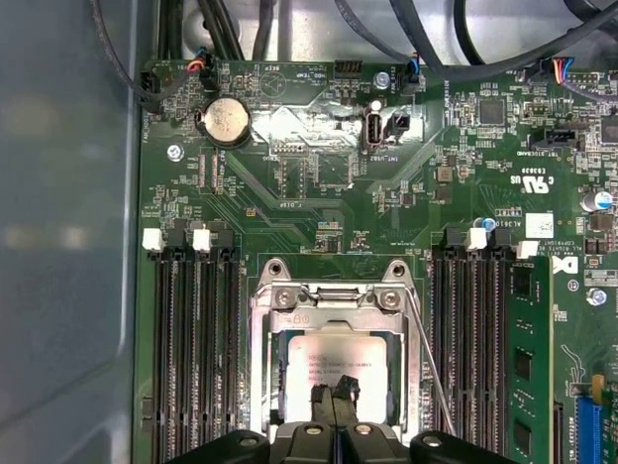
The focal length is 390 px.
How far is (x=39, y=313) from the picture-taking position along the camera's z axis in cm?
11.7

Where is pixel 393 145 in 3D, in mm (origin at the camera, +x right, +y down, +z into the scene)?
(40, -41, 185)

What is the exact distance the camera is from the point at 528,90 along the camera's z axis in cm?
18.7

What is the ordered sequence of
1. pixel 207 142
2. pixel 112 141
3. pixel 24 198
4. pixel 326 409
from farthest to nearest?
pixel 207 142
pixel 112 141
pixel 326 409
pixel 24 198

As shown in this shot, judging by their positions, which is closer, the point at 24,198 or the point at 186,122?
the point at 24,198

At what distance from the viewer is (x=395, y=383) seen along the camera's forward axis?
17.4 cm

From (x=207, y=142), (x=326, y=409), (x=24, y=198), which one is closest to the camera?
(x=24, y=198)

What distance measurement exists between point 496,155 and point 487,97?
28 millimetres

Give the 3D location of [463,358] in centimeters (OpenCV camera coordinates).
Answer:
(7.0, 5.7, 17.7)

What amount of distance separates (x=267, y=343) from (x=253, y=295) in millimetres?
22

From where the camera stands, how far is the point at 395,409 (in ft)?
0.564

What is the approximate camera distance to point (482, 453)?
99 millimetres

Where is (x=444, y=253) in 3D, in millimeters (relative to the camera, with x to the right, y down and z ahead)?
(60, 9, 174)

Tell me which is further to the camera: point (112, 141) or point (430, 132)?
point (430, 132)

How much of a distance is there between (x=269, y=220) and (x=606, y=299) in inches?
6.40

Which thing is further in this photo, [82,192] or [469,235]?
[469,235]

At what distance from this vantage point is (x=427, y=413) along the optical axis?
17.7cm

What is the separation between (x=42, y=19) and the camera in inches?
4.67

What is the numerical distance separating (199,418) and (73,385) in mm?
60

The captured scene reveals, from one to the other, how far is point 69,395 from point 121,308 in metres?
0.043

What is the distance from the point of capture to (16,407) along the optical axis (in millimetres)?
107

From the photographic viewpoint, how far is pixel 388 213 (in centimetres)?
18.3

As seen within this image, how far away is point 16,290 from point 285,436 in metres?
0.086
